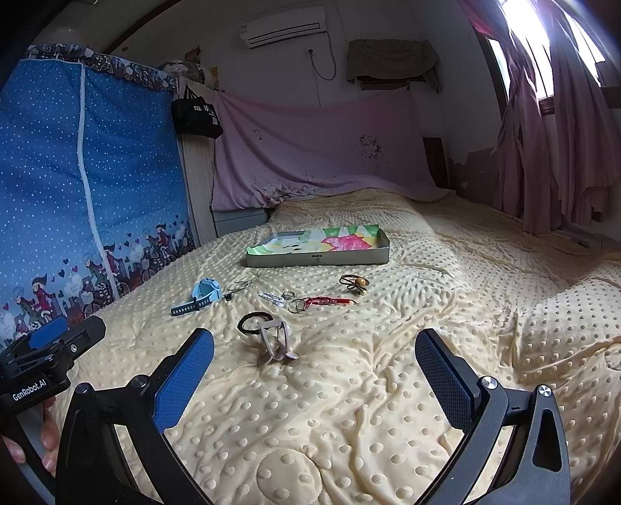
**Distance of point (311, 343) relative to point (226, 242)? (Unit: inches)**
~25.8 inches.

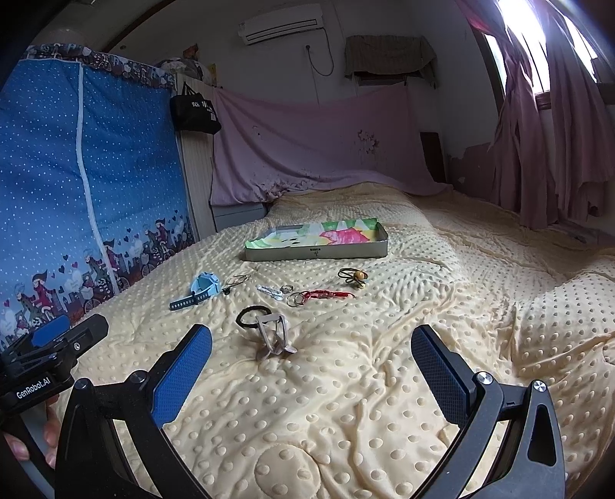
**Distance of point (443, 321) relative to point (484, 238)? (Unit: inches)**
~23.7 inches.

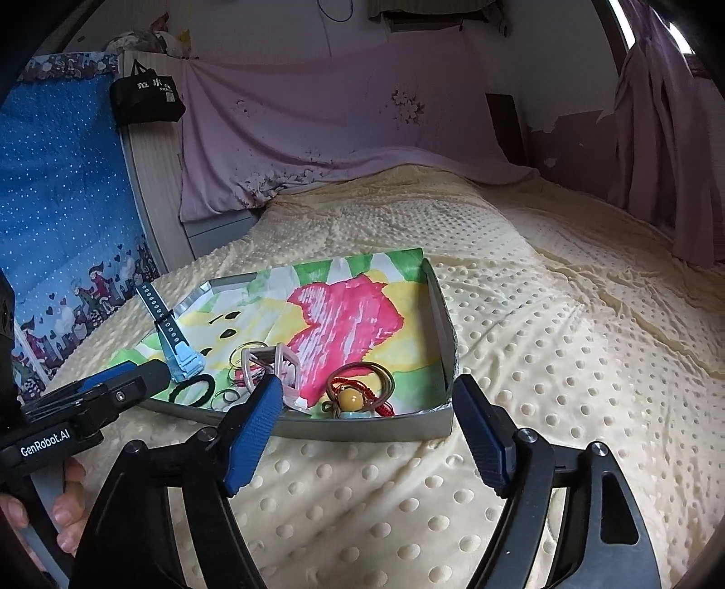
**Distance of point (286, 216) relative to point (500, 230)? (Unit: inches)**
~29.1 inches.

